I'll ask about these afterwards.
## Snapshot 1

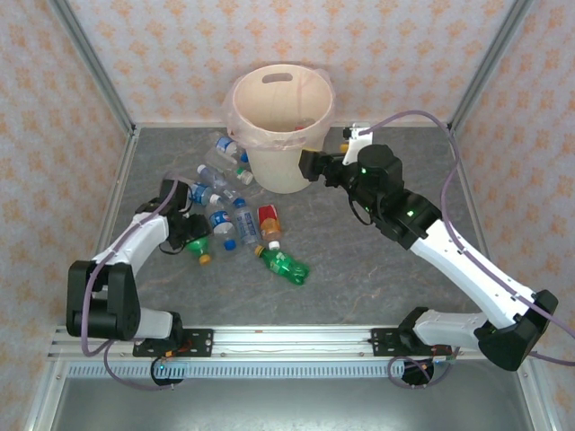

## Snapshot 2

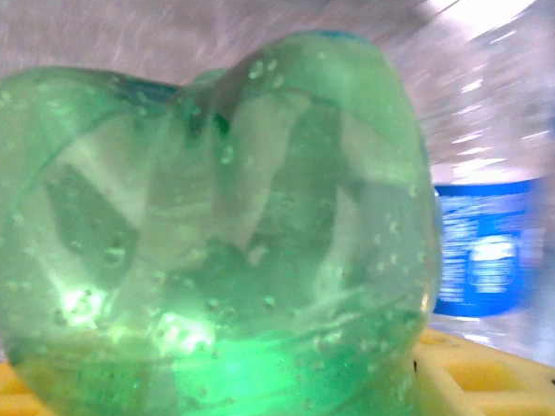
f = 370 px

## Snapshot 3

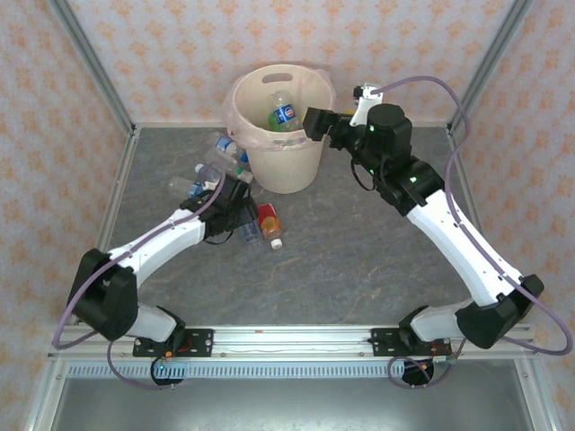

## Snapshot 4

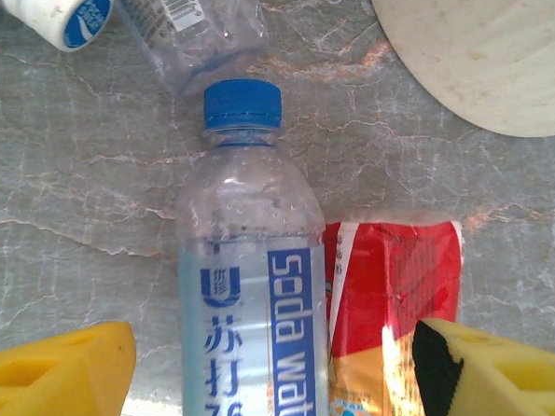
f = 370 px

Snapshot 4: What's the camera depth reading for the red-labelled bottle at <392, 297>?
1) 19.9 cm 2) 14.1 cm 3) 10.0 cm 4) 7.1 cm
2
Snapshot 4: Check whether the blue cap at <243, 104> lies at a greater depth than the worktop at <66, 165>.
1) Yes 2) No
2
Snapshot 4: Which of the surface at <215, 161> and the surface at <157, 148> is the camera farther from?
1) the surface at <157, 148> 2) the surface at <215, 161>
1
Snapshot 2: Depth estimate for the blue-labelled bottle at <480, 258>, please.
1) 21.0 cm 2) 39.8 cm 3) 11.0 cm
3
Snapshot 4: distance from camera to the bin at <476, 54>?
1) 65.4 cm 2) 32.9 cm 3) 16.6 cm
3
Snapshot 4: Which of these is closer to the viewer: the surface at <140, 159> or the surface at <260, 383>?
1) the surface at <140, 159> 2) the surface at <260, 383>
2
